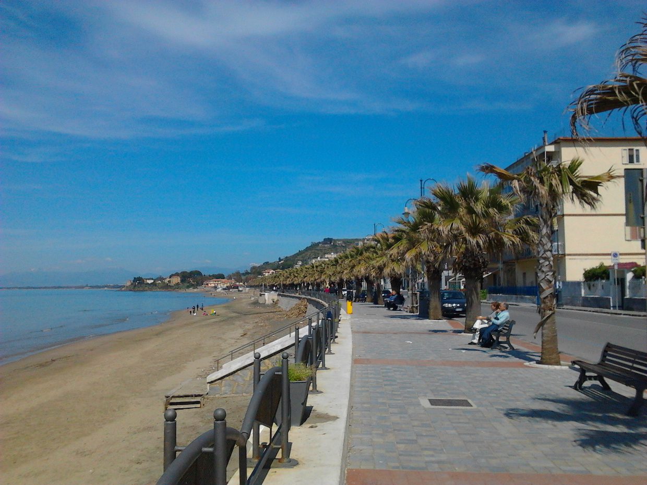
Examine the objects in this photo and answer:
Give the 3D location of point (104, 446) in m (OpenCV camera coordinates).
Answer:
(-4.28, 3.98, 10.75)

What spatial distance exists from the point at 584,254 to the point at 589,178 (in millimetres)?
39463

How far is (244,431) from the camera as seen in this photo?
382cm

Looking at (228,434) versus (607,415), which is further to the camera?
(607,415)

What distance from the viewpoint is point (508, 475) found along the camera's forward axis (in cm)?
506

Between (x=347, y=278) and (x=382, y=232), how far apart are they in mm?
15521

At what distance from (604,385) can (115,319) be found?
215 feet

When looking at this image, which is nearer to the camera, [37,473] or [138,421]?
[37,473]

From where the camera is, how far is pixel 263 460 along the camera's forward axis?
4586 mm

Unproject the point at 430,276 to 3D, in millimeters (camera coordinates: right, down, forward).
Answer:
(5025, 1585, 25938)

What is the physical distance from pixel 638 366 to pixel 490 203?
9495 mm

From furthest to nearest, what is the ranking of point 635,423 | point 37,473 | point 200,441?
point 37,473 → point 635,423 → point 200,441

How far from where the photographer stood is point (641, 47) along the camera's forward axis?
17.7 ft

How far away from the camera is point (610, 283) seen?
3469 cm

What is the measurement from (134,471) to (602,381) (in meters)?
7.58

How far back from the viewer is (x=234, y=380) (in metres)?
14.2

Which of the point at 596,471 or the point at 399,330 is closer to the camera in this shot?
the point at 596,471

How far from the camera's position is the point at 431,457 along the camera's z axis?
558 cm

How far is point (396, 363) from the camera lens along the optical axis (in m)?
11.9

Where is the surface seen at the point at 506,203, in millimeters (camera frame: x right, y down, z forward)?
(5723, -1229, 17188)

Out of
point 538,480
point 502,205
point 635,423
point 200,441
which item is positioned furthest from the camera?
point 502,205

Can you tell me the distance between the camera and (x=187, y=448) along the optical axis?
2.64m

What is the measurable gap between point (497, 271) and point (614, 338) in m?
45.0
